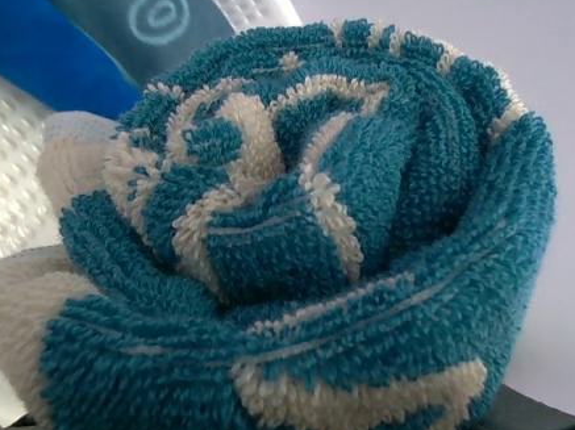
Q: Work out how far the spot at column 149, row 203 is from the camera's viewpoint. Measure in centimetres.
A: roughly 7.9 cm
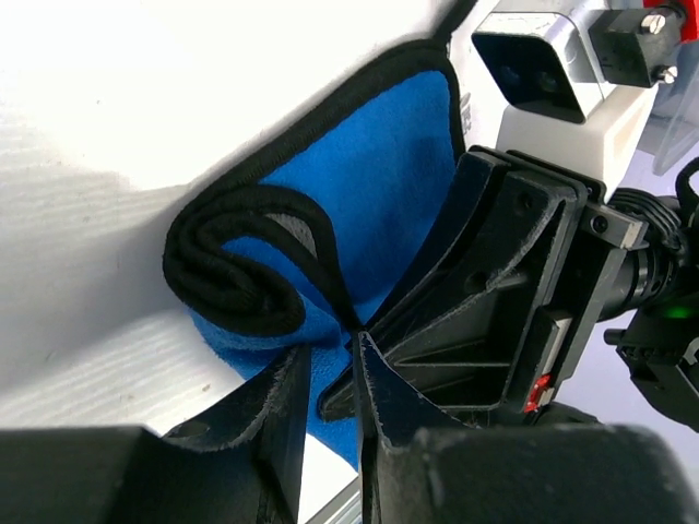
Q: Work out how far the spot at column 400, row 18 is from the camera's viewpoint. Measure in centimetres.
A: roughly 17.7 cm
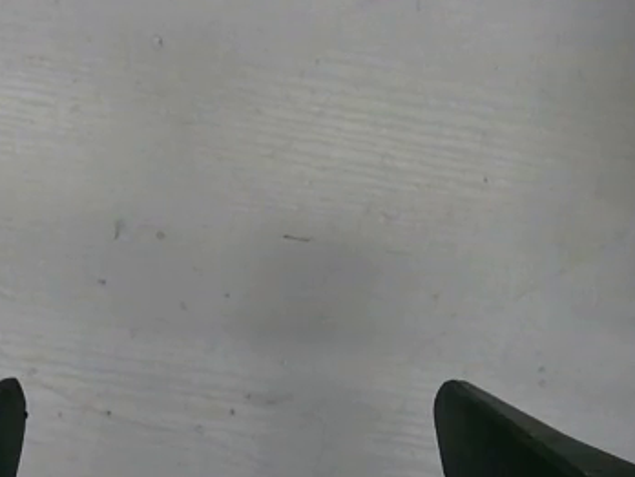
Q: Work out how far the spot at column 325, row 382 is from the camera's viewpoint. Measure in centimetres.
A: roughly 25.3 cm
